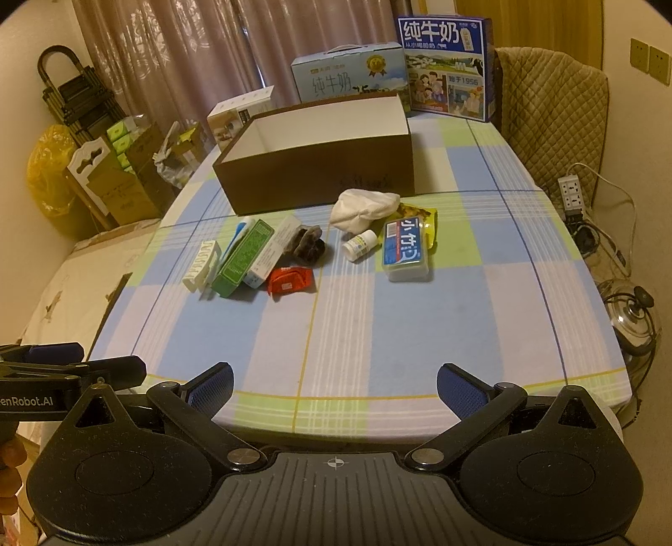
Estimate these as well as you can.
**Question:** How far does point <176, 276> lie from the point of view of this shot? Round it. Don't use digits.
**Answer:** Fifty-one centimetres

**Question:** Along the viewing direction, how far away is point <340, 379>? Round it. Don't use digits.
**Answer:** Thirty-four centimetres

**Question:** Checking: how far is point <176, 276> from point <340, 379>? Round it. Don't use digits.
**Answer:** Thirty-six centimetres

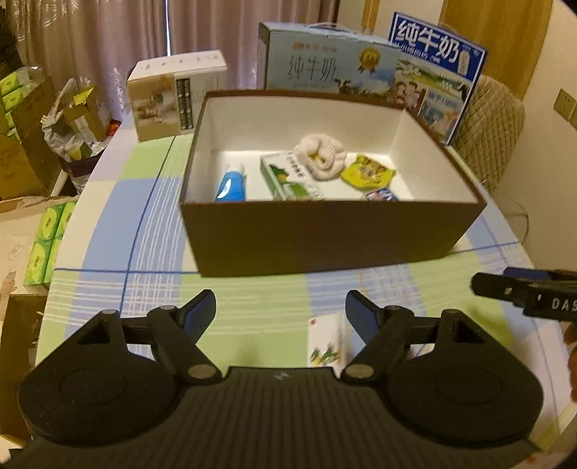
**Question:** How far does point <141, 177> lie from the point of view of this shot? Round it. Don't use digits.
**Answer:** Forty centimetres

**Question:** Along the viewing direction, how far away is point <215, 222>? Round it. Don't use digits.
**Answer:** Twenty-three centimetres

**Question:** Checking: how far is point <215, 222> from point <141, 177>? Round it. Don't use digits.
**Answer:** Twenty-six centimetres

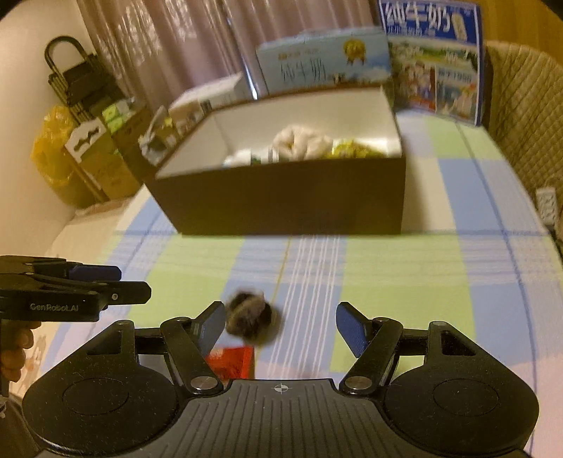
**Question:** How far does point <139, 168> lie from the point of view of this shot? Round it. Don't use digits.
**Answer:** One hundred thirteen centimetres

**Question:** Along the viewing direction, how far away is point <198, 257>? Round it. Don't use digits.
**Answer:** Thirty-eight centimetres

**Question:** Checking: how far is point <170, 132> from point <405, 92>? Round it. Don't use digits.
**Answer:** Ninety-eight centimetres

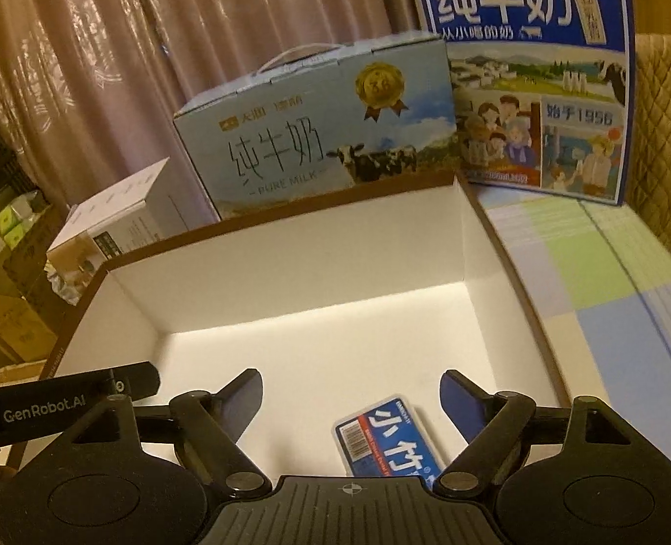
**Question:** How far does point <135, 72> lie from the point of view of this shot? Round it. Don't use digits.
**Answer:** One hundred seven centimetres

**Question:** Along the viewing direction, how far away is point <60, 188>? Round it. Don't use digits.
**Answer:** One hundred thirty-one centimetres

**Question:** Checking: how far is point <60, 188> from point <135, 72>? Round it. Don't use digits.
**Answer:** Sixty-eight centimetres

